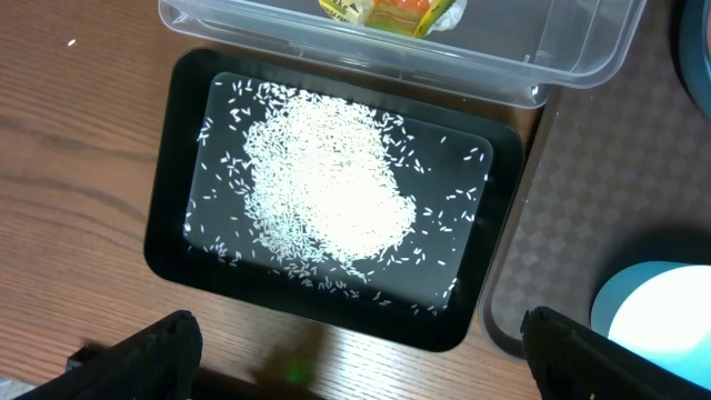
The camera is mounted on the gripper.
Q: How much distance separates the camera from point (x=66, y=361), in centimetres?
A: Somewhere near 35.9 centimeters.
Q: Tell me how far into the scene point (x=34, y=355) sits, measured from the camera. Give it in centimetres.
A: The camera is 36.0 centimeters from point (x=34, y=355).
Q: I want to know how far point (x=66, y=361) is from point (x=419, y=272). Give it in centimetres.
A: 36.4 centimeters or so.
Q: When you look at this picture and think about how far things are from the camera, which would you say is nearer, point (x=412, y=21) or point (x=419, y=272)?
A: The closer one is point (x=412, y=21).
